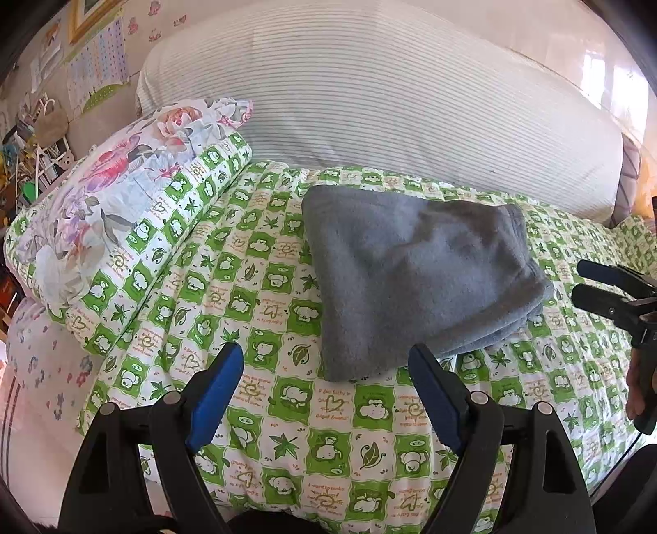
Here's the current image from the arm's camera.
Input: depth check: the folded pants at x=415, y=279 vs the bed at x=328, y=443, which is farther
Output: the folded pants
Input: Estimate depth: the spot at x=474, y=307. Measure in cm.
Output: 23.0 cm
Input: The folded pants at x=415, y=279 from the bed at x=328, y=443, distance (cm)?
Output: 17.6 cm
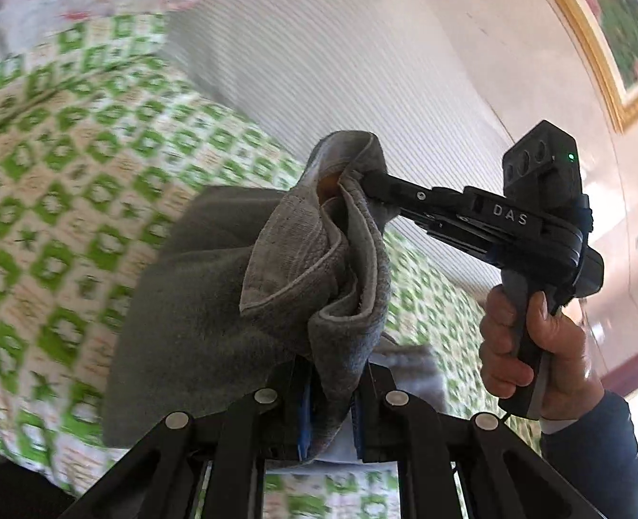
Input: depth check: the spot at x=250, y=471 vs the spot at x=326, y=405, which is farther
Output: the spot at x=326, y=405
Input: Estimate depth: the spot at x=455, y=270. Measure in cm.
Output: 74.2 cm
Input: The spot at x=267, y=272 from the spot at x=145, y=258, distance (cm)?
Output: 22.7 cm
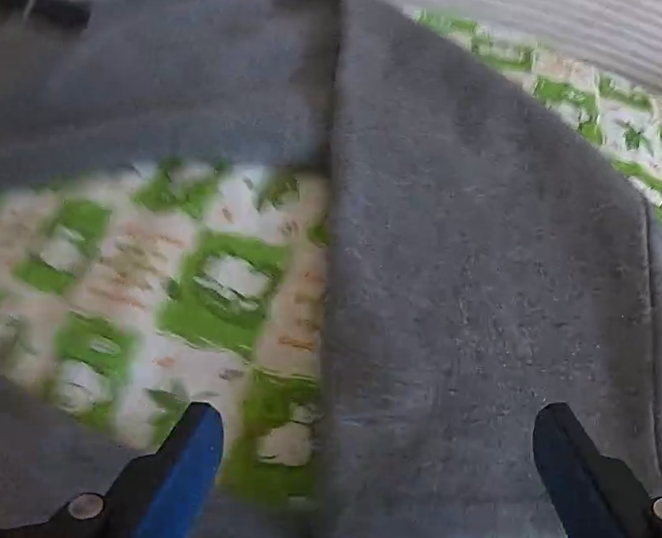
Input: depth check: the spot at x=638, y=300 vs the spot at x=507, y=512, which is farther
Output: the spot at x=638, y=300
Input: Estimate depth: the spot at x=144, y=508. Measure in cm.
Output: 7.1 cm
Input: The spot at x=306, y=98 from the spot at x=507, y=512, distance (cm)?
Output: 19.3 cm
